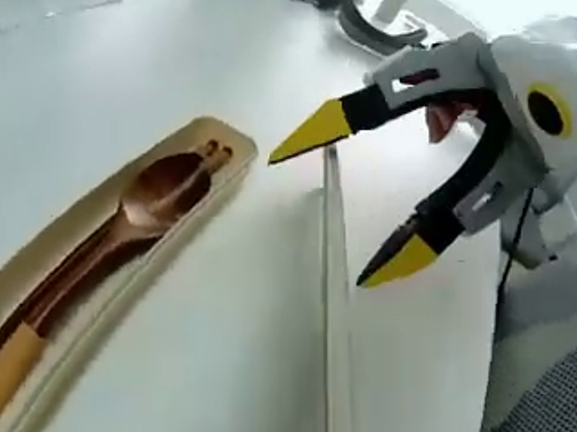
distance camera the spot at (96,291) 16.2 cm
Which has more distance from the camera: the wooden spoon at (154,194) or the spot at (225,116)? the spot at (225,116)
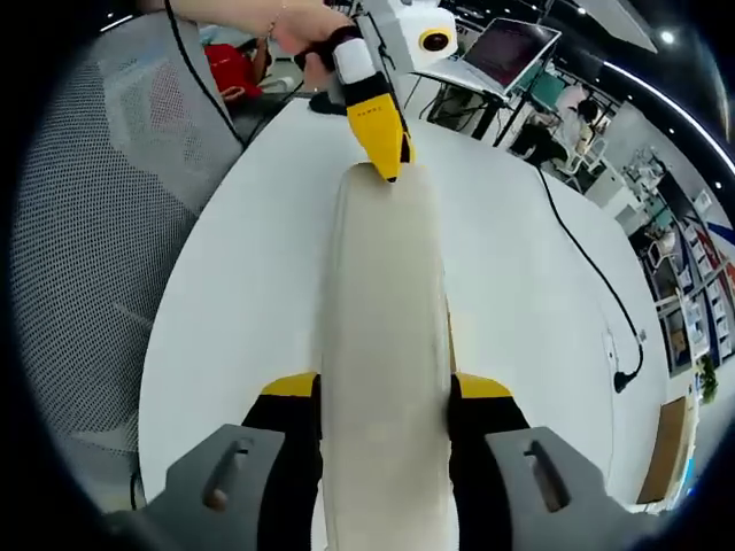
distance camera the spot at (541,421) 17.2 cm
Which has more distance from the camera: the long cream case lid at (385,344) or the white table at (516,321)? the white table
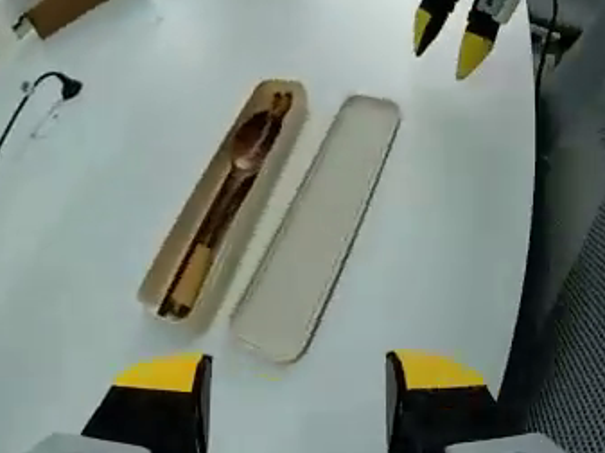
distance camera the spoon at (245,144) 30.9 cm
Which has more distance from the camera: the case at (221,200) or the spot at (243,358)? the case at (221,200)
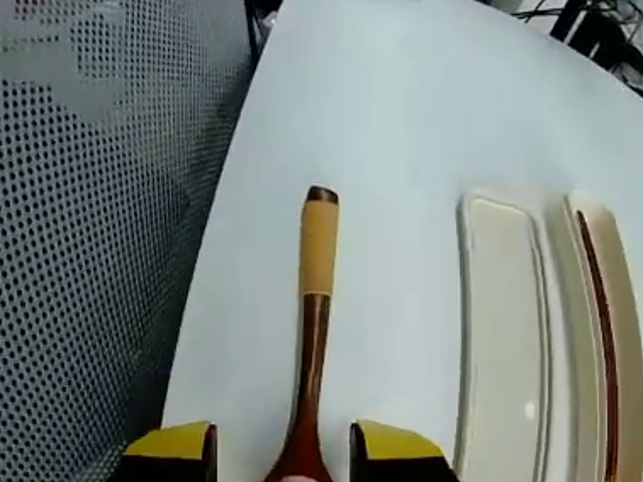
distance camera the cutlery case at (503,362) 15.3 cm
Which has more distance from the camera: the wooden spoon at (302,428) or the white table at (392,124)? the white table
